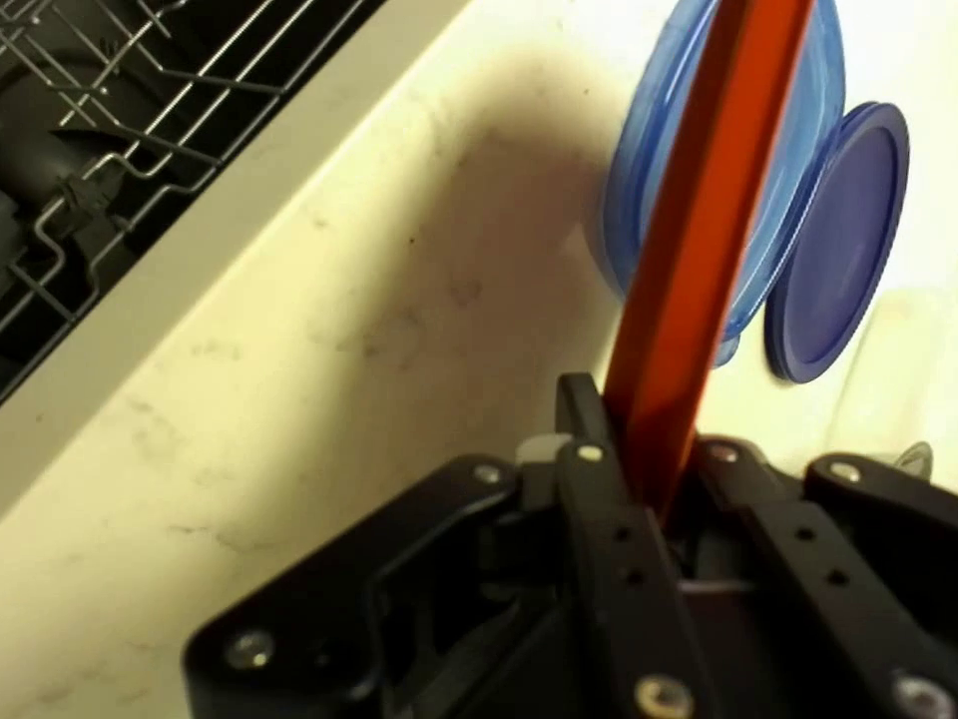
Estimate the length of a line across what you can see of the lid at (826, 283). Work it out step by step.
Real span ≈ 19.0 cm
Edge pixels: (795, 382), (885, 103)
Apparent span = sqrt((885 - 795)^2 + (382 - 103)^2) = 293 px
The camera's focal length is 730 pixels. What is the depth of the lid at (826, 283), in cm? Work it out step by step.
Distance = focal length * real span / apparent span = 730 * 19.0 / 293 = 47.3 cm
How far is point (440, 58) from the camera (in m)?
0.215
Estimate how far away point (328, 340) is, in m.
0.217
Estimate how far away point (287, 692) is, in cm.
8.2
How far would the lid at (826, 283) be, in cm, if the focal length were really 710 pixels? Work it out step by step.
Distance = focal length * real span / apparent span = 710 * 19.0 / 293 = 46.0 cm
